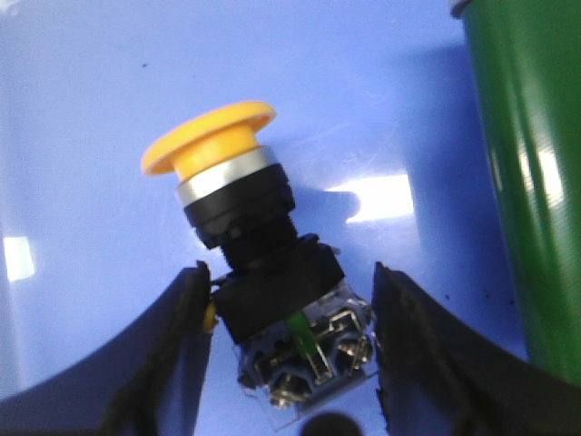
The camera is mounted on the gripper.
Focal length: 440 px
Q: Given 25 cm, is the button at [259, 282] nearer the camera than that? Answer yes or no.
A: yes
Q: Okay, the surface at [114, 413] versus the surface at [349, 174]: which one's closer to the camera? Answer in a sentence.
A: I'd say the surface at [114, 413].
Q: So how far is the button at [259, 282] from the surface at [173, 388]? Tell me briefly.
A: About 3.3 cm.
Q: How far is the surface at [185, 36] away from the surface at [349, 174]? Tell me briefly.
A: Roughly 9.0 cm in a straight line.
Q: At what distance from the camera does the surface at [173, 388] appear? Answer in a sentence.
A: It's 8.6 cm away.
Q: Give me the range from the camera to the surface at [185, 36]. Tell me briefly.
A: Maybe 18.8 cm.
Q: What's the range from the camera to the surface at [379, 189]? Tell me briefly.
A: Estimated at 17.8 cm.
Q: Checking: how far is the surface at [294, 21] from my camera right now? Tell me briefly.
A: Looks like 18.5 cm.
